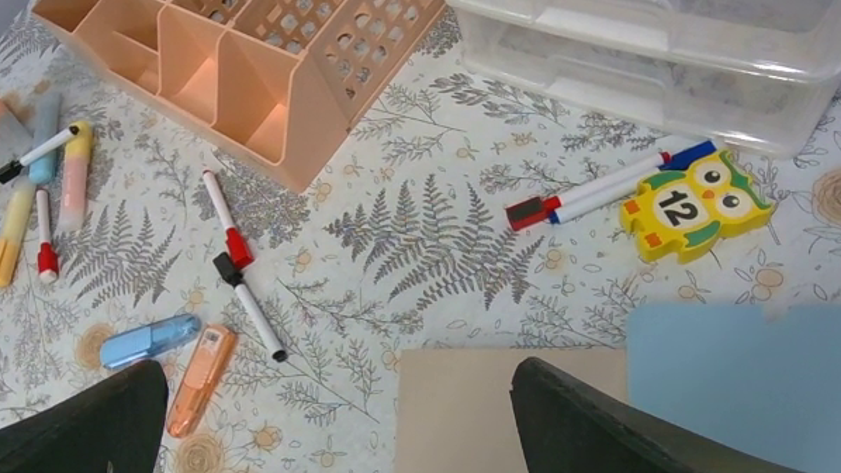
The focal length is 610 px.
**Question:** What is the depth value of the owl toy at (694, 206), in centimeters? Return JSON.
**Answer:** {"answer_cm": 35.2}

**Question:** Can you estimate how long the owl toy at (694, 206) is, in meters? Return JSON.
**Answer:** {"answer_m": 0.070}

